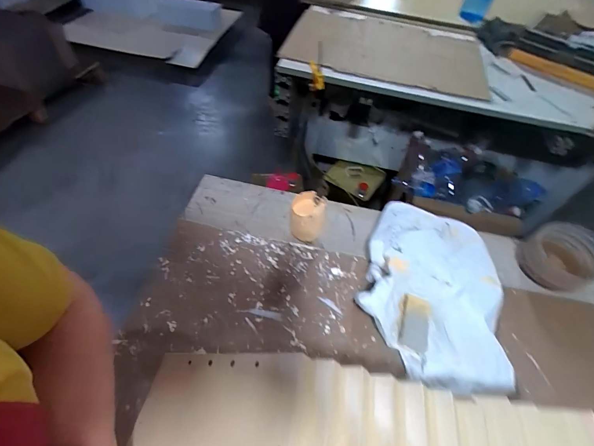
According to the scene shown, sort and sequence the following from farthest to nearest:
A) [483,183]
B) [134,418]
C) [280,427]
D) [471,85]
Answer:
[483,183], [471,85], [134,418], [280,427]

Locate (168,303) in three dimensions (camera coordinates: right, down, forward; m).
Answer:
(-0.177, 0.111, 0.430)

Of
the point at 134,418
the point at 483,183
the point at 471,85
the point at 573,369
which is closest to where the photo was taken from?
the point at 134,418

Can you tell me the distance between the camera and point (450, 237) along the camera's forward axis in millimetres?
529

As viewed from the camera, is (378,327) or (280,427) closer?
(280,427)

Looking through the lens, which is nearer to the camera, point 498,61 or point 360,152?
point 498,61

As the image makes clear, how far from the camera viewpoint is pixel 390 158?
57.13 inches

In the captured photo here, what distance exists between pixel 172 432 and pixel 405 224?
43.3cm

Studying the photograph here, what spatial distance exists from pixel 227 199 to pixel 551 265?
21.19 inches

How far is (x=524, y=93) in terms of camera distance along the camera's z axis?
96.9 cm

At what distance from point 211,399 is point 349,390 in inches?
5.50

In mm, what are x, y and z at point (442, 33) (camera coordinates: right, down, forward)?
(552, -723, 1193)

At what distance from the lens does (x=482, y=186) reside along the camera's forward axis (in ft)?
4.026

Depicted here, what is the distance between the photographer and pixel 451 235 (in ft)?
1.738

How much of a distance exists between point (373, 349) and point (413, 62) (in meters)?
1.034

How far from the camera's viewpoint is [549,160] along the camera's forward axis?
129.7cm

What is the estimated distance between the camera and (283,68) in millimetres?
948

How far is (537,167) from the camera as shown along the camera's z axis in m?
1.335

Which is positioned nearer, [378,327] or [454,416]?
[454,416]

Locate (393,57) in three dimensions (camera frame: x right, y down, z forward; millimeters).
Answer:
(332, -572, 1082)

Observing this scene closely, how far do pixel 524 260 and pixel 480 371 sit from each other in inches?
9.35

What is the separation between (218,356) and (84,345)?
125 mm

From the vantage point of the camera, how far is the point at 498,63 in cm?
103.4
